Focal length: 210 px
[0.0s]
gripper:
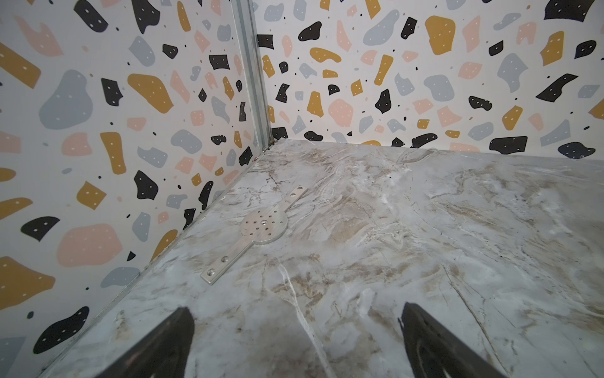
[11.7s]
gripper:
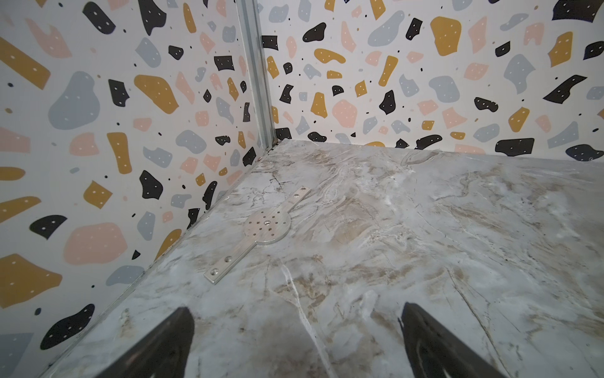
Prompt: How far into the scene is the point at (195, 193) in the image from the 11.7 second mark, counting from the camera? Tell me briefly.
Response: It's 391 millimeters away.

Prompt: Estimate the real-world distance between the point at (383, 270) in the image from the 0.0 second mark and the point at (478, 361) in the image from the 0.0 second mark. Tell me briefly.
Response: Around 176 millimeters.

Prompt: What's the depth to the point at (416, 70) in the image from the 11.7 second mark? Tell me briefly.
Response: Its depth is about 403 millimeters.

